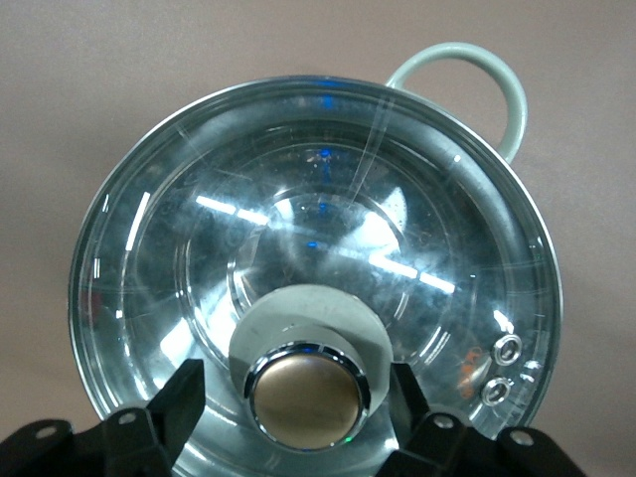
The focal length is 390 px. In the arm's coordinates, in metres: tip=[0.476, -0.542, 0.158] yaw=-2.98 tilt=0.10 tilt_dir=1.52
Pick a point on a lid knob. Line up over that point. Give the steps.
Lid knob: at (306, 395)
Where the gripper would land: (296, 388)
Error right in the picture ≈ 0.007 m
Error up in the picture ≈ 0.015 m
Picture right, in the arm's axes = (cos(yaw), sin(yaw)) = (cos(-2.98), sin(-2.98)) = (-0.987, -0.161)
Picture up, in the arm's axes = (-sin(yaw), cos(yaw)) = (0.161, -0.987)
Move = error right · picture right + error up · picture up = 0.007 · (-0.987, -0.161) + 0.015 · (0.161, -0.987) = (-0.004, -0.016) m
Goal = tip + move = (0.476, -0.542) + (-0.004, -0.016) = (0.472, -0.558) m
Distance to move = √((-0.004)² + (-0.016)²) = 0.016 m
Lined up before the move (within 0.02 m)? 0.016 < 0.02, so yes
